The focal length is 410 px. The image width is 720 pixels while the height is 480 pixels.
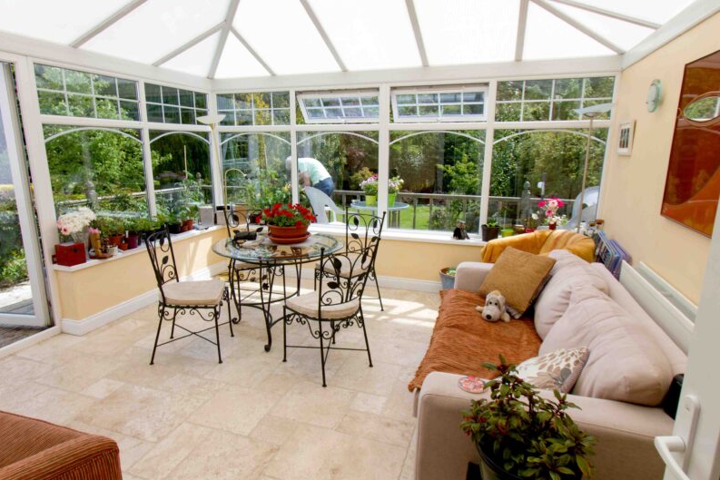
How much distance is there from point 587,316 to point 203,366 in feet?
8.31

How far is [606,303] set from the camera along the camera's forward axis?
87.2 inches

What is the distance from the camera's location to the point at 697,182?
7.07 ft

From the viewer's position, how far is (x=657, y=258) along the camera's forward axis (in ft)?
8.61

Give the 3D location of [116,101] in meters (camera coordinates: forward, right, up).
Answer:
(3.91, -2.38, 1.36)

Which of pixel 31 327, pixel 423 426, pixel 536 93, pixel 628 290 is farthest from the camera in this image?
pixel 536 93

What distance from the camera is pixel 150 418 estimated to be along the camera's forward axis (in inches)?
96.7

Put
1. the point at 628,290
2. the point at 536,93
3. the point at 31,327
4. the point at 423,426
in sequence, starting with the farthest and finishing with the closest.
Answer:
the point at 536,93 > the point at 31,327 > the point at 628,290 > the point at 423,426

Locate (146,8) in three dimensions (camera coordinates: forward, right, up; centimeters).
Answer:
(324, -173, 187)

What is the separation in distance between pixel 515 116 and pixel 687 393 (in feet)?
12.5

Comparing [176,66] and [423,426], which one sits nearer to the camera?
[423,426]

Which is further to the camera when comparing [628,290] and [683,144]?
[628,290]

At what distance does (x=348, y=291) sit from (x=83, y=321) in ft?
7.70

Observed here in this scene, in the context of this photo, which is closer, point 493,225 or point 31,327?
point 31,327

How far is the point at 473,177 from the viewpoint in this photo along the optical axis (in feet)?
14.8

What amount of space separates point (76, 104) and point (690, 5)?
14.9ft

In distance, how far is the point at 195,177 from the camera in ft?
16.4

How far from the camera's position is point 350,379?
2.92 m

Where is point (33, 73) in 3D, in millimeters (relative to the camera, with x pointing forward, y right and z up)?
(3148, -2594, 1318)

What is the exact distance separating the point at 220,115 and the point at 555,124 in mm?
3486

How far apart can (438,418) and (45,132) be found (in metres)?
3.72

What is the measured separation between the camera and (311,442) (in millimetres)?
2292

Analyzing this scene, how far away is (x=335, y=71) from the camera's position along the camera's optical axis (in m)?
4.51
